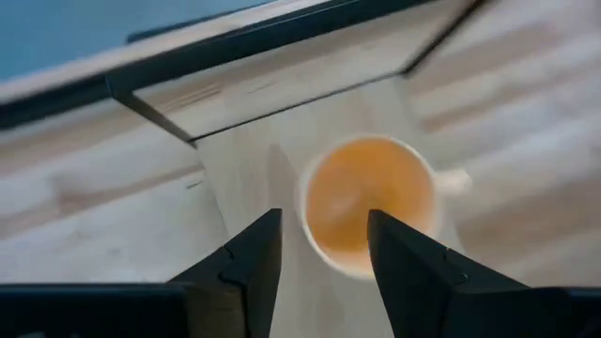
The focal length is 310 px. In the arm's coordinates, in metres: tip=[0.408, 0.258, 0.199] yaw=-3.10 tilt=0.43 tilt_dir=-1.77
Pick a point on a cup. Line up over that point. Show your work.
Cup: at (372, 174)
Where the gripper would land: (306, 211)
Gap right in the image ~ 0.047 m
Gap up in the image ~ 0.023 m
Image right, in the arm's axes = (cos(yaw), sin(yaw)) = (cos(-3.10), sin(-3.10)) = (-0.999, -0.042)
Image up, in the arm's axes = (-sin(yaw), cos(yaw)) = (0.042, -0.999)
Move = gap right * image right + gap up * image up = 0.047 * (-0.999, -0.042) + 0.023 * (0.042, -0.999) = (-0.046, -0.025) m
Target = tip + move = (0.408, 0.258) + (-0.046, -0.025) = (0.362, 0.233) m
Length of the move = sqrt((-0.046)**2 + (-0.025)**2) = 0.052 m
Already lined up (within 0.02 m)? 0.052 >= 0.02, so no
